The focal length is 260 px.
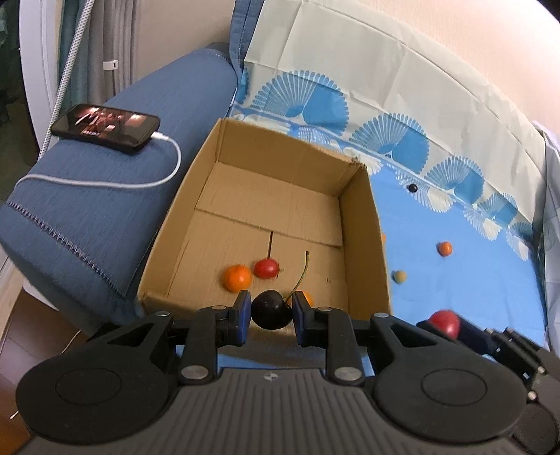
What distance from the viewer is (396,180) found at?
2.265ft

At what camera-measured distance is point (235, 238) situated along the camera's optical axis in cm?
40.9

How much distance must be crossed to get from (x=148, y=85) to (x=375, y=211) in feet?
1.50

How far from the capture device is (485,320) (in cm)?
47.4

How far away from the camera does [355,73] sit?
1.902ft

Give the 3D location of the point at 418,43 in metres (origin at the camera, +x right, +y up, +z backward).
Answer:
(0.401, 0.526, -0.489)

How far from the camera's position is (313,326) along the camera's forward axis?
9.7 centimetres

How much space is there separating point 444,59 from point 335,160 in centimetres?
52.8

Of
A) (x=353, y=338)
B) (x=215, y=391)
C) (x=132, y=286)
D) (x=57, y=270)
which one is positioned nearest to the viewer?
(x=215, y=391)

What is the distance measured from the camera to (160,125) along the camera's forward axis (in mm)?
336

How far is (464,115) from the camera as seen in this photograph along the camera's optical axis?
589 mm

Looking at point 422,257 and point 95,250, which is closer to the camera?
point 95,250

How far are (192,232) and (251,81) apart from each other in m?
0.47

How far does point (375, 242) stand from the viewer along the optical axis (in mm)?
361

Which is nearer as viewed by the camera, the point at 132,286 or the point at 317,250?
the point at 132,286

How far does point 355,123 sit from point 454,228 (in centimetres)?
43.7

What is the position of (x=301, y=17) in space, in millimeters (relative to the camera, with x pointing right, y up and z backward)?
(73, 557, -496)
